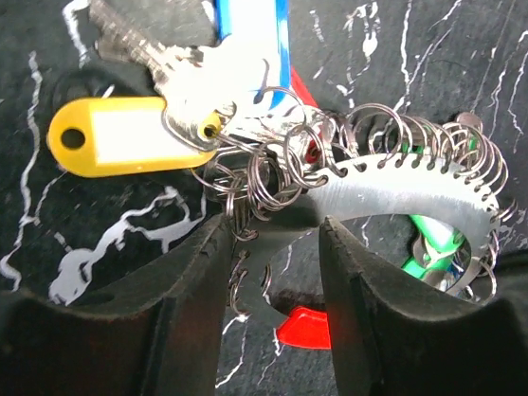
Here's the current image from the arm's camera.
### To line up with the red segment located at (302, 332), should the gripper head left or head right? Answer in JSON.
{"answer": "right"}

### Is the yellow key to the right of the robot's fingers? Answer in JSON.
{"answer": false}

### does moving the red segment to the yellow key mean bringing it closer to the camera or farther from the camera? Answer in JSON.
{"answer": "closer"}

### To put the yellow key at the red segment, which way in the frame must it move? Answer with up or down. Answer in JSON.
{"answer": "down"}

